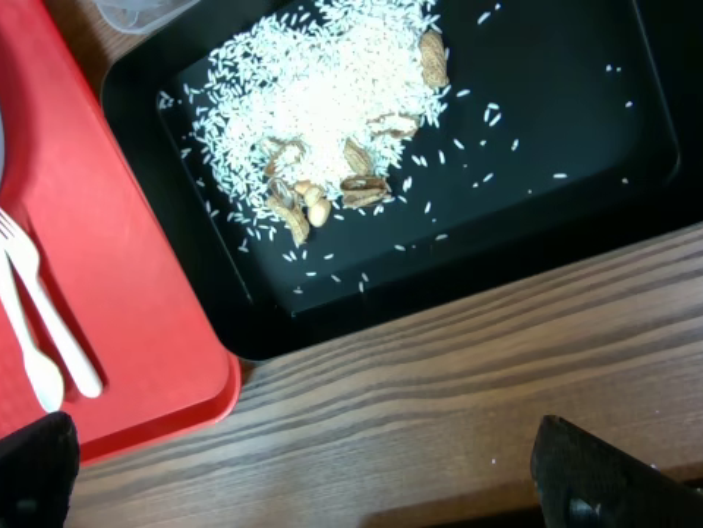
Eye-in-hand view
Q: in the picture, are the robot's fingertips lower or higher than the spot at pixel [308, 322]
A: lower
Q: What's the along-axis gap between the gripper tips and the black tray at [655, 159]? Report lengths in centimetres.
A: 16.1
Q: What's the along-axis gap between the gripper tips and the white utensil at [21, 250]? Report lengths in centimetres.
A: 24.7
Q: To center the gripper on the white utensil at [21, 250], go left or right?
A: left
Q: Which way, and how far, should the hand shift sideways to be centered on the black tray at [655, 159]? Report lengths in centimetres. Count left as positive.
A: -17.1
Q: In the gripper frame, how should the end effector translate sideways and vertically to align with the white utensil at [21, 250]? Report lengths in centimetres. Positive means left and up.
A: [21.0, -6.5]
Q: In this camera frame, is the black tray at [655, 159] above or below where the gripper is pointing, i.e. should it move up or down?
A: up
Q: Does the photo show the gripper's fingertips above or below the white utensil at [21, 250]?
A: below
